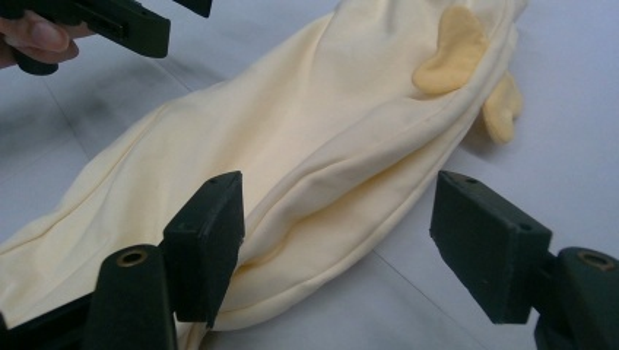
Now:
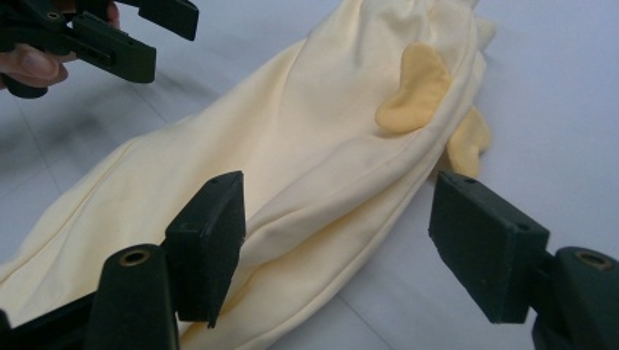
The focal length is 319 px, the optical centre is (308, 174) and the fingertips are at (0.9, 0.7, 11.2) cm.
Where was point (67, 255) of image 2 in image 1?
[108, 209]
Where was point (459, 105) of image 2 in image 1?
[495, 68]
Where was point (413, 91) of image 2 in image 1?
[451, 53]
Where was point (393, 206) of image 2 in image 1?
[431, 163]
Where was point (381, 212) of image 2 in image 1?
[420, 168]
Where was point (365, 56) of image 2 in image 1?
[398, 23]
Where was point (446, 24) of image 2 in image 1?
out of view
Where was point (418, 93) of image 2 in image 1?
[455, 56]
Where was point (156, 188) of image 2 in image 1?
[190, 150]
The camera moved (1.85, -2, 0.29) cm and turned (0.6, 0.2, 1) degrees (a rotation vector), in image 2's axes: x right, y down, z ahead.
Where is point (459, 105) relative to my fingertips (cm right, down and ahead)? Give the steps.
In image 1: (495, 68)
Lens distortion: small
Without the rotation = (495, 68) rotated by (-0.6, -0.2, -1) degrees = (491, 69)
Shift in y = 69 - 105 = -36 px
Pixels from centre = 69 - 174 = -105 px
Depth = (focal length * move down - pixels from centre * move ahead) / shift = (319 * (-2) - (-105) * 0.29) / (-36) = (-638 - (-30.45)) / (-36) = -607.55 / (-36) = 16.9 cm
Right of the camera = (x - centre x) * depth / focal length = (459 - 308) * 16.9 / 319 = 8.0 cm
Down from the camera = (y - centre y) * depth / focal length = (105 - 174) * 16.9 / 319 = -3.7 cm
From the fingertips = (right, down, depth) - fingertips = (8.0, -3.7, 16.9) - (0.9, 0.7, 11.2) = (7.1, -4.4, 5.7) cm
Is that point where the fingertips would close? no
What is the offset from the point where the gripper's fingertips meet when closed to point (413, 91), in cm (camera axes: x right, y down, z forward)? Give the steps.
In image 1: (451, 53)
Lens distortion: small
Without the rotation = (451, 53) rotated by (-0.6, -0.2, -1) degrees = (447, 55)
Shift in y = 55 - 91 = -36 px
Pixels from centre = 55 - 174 = -119 px
Depth = (focal length * move down - pixels from centre * move ahead) / shift = (319 * (-2) - (-119) * 0.29) / (-36) = (-638 - (-34.51)) / (-36) = -603.49 / (-36) = 16.8 cm
Right of the camera = (x - centre x) * depth / focal length = (413 - 308) * 16.8 / 319 = 5.5 cm
Down from the camera = (y - centre y) * depth / focal length = (91 - 174) * 16.8 / 319 = -4.4 cm
From the fingertips = (right, down, depth) - fingertips = (5.5, -4.4, 16.8) - (0.9, 0.7, 11.2) = (4.6, -5.1, 5.6) cm
Is that point where the fingertips would close? no
